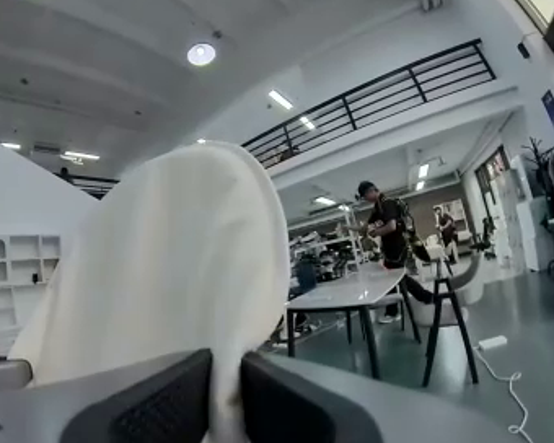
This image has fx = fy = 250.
Estimate how far from the lens pixel 308,113 is. (Unit: metres) Format: JSON

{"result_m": 4.32}

Estimate depth: pixel 33,334. (Unit: metres) Format: JSON

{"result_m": 0.13}

If I'm looking through this camera, how far away is pixel 220,48 in metres? Format: JSON

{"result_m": 4.36}

